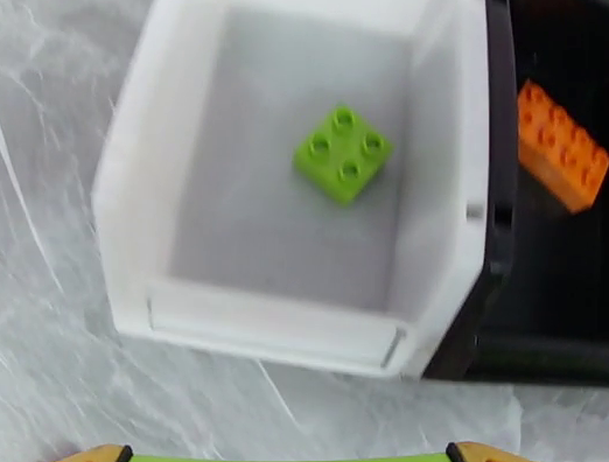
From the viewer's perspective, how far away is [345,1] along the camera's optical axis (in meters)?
0.22

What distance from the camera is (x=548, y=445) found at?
0.21 m

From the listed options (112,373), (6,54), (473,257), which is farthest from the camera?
(6,54)

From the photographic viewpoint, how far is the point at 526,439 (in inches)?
8.32

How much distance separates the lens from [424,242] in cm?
18.0

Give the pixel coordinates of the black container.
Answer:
(596, 331)

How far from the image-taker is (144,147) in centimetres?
15.0

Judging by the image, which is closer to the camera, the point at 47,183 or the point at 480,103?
the point at 480,103

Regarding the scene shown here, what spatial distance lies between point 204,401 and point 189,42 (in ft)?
0.49

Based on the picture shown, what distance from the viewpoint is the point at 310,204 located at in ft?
0.73

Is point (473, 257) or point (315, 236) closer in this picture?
point (473, 257)

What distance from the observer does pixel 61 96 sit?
0.730ft

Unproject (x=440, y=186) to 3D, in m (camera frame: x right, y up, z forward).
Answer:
(0.049, 0.016, 0.170)

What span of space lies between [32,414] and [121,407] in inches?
1.91

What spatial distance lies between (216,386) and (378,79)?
16.5 centimetres

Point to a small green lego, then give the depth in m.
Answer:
[343, 152], 0.206 m

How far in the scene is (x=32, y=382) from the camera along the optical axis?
0.20 meters

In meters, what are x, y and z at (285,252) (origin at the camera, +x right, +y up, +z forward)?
(-0.009, -0.010, 0.217)

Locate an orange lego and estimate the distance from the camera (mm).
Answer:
(564,147), 216 mm

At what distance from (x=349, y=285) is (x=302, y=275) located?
0.070 feet
